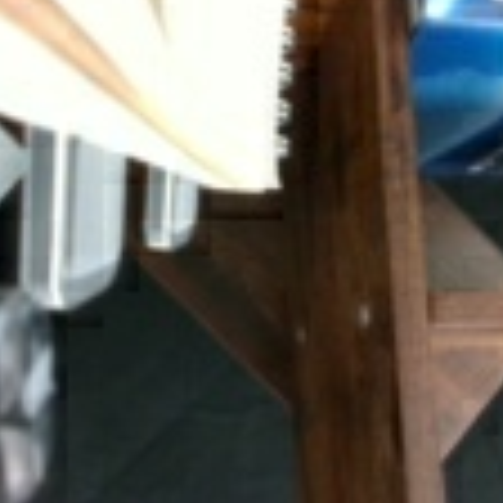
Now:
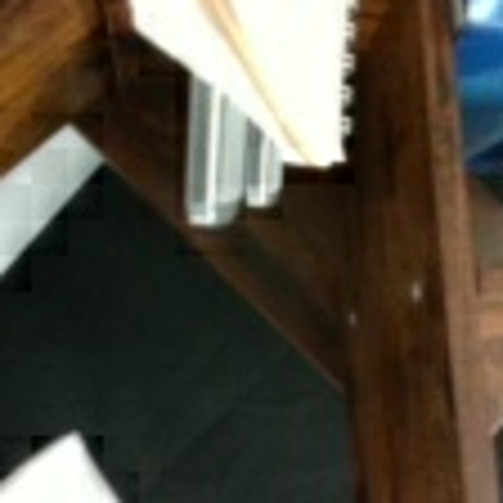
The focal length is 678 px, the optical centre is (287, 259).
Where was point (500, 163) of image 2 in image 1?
[460, 166]
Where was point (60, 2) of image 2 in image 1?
out of view
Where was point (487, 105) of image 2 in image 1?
[446, 108]
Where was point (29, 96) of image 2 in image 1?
out of view
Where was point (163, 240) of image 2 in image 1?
hidden
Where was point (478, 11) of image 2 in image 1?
[435, 7]
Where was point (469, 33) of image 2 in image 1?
[425, 31]
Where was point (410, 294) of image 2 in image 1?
[360, 317]
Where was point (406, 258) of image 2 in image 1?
[355, 277]
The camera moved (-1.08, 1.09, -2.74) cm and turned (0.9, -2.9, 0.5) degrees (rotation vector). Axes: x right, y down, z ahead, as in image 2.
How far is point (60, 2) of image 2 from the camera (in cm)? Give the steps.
Match in image 1: out of view, so can't triangulate
Estimated depth ≈ 28.7 cm
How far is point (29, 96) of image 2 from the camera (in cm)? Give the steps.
Match in image 1: out of view, so can't triangulate
Estimated depth ≈ 33.1 cm
